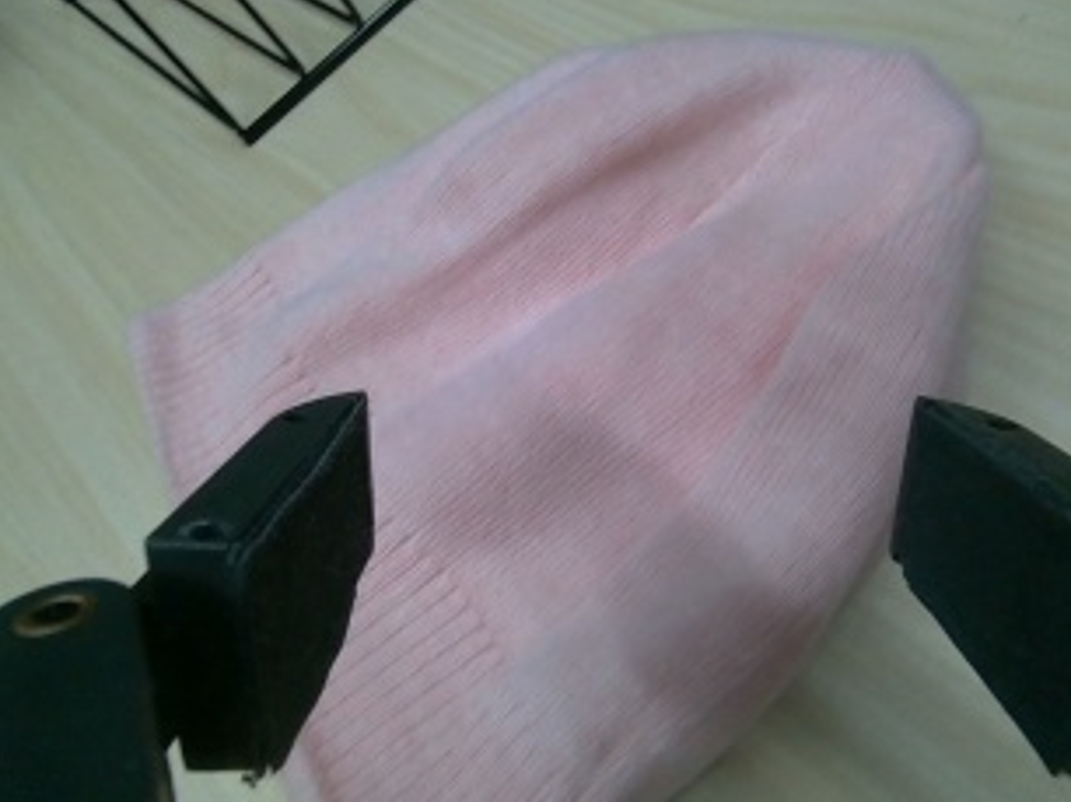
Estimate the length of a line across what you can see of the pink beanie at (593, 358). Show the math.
Real size ≈ 15.9 cm
Opposite edges: (493, 98), (738, 731)
Apparent size = √((738 − 493)² + (731 − 98)²) = 679 px
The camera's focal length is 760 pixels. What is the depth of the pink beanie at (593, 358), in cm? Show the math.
Depth = focal length × real size / apparent size = 760 × 15.9 / 679 = 17.8 cm
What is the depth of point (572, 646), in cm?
14.6
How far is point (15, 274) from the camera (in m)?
0.293
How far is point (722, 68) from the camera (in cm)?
18.6
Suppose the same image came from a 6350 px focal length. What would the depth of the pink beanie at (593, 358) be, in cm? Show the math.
Depth = focal length × real size / apparent size = 6350 × 15.9 / 679 = 148.7 cm
